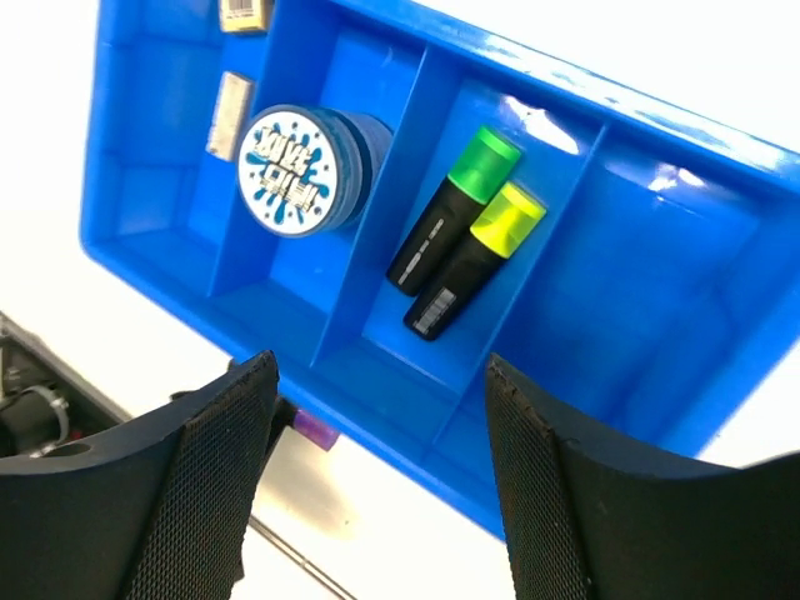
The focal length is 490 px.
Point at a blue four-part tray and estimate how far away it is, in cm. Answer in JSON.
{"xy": [563, 90], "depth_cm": 17.1}
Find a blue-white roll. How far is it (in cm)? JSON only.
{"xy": [294, 171], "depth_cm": 23.8}
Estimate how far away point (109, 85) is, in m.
0.27
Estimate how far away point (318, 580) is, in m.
0.43
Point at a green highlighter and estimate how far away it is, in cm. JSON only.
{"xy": [450, 213], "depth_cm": 26.6}
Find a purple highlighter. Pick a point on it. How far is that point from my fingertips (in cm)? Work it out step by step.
Where the fingertips would meet: pixel (379, 362), depth ≈ 14.9 cm
Purple highlighter: pixel (313, 431), depth ≈ 37.6 cm
Ahead = object depth - fingertip depth = 37.6 - 14.9 = 22.7 cm
Right of the fingertips ≈ -6.1 cm
Down from the fingertips ≈ 7.9 cm
Total distance = √(ahead² + right² + down²) = √(22.7² + (-6.1)² + 7.9²) = 24.8 cm
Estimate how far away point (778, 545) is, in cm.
3.9
